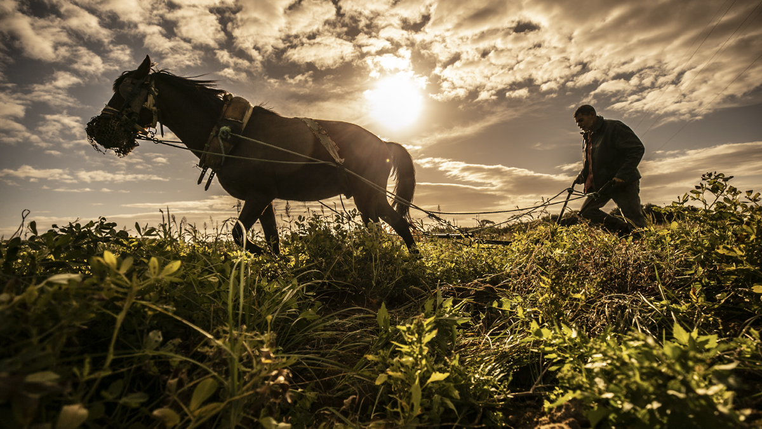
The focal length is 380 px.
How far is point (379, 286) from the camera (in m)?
1.896
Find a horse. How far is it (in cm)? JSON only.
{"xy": [256, 158], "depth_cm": 281.7}
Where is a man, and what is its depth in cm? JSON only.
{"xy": [607, 167], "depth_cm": 362.8}
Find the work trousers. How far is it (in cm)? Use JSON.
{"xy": [621, 201], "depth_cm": 348.5}
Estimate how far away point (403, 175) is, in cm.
360.8
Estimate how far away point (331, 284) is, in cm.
192.5
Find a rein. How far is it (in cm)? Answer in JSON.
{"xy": [370, 184], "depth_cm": 296.0}
